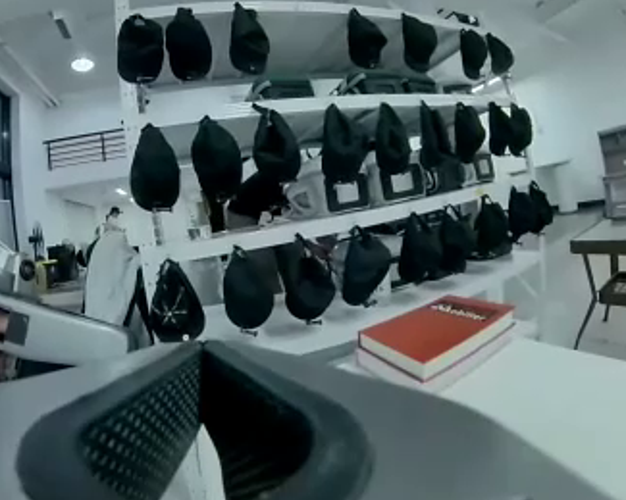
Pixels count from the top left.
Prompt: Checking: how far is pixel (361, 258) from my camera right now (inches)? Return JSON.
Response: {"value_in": 38.0}

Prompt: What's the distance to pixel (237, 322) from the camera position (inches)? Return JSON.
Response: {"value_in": 33.8}

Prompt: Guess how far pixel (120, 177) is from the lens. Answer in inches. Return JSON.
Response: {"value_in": 196.7}

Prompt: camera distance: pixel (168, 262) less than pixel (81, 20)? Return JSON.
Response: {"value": true}

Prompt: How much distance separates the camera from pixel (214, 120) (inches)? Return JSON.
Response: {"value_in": 31.2}

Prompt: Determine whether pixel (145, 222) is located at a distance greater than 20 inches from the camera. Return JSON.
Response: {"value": true}

